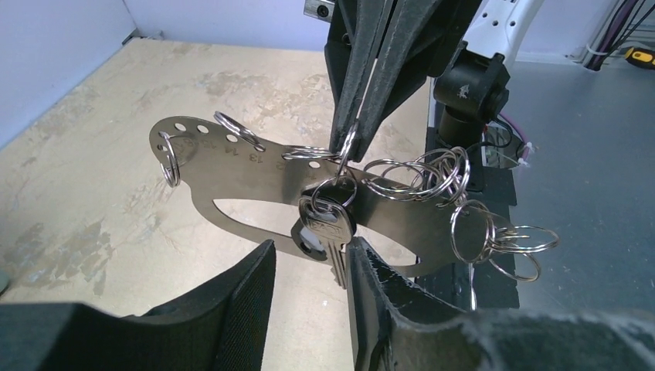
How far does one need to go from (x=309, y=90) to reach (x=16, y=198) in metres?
0.495

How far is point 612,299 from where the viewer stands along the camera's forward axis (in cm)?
36.1

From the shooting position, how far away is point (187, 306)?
75mm

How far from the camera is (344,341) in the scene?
1.156 ft

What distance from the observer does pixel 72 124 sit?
1.969 ft

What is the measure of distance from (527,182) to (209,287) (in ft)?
1.599

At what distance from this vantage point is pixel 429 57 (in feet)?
0.516

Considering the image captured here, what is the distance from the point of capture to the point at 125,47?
2.518 ft

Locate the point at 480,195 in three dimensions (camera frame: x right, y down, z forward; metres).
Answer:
(0.203, 0.010, 0.453)

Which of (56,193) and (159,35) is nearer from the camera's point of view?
(56,193)

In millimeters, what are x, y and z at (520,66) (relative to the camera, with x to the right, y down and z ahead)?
(369, -240, 645)

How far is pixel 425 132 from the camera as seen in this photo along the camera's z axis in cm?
54.6

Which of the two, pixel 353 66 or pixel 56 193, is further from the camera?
pixel 56 193

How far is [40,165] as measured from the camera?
53.6cm

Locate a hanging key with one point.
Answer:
[327,229]

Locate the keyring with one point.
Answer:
[232,165]

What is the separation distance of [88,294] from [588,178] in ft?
2.219

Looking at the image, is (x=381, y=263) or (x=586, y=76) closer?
(x=381, y=263)

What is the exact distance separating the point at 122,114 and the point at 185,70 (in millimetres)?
161
